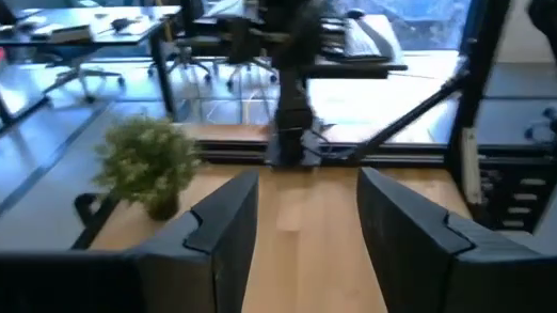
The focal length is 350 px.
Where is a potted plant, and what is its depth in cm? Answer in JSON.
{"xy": [146, 152], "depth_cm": 56.7}
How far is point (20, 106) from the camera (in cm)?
299.0
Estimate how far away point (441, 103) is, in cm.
70.2
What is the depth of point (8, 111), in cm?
277.5
